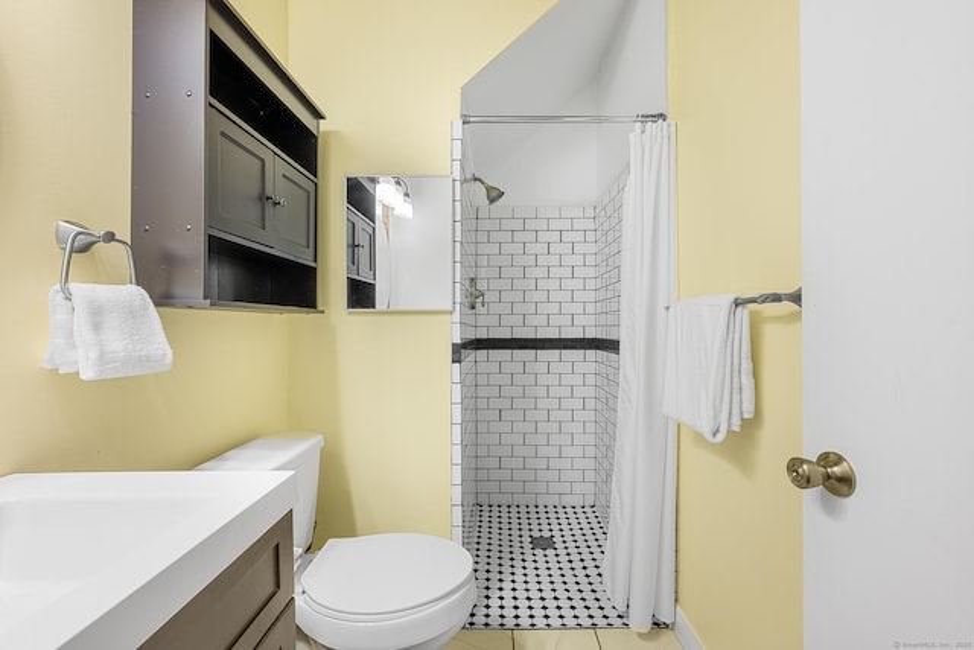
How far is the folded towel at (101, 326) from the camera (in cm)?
91.5
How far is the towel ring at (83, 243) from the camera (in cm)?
96.6
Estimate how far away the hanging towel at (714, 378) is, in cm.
122.1
